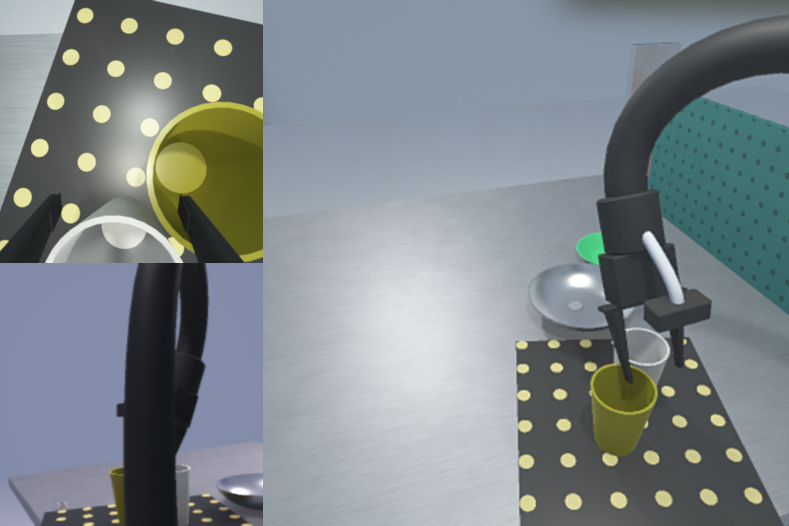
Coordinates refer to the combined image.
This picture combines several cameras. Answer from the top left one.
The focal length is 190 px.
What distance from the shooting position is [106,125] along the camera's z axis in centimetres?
19.6

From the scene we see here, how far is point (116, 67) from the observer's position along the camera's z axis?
0.20 meters

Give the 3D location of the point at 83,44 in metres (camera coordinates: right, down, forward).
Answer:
(-0.055, -0.097, 0.209)

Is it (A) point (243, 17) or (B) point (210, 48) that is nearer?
(B) point (210, 48)

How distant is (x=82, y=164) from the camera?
19.1 cm

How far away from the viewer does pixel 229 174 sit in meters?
0.15

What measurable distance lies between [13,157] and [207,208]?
0.623 ft

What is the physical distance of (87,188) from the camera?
7.41 inches

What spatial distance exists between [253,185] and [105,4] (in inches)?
9.03

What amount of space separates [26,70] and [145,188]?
7.19 inches

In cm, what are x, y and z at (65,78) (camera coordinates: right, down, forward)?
(-7.3, -5.8, 20.4)

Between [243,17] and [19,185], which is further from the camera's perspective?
[243,17]

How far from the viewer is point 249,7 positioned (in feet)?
3.17

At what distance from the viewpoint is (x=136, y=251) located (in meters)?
0.17

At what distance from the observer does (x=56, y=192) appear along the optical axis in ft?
0.62

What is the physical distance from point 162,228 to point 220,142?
100 mm
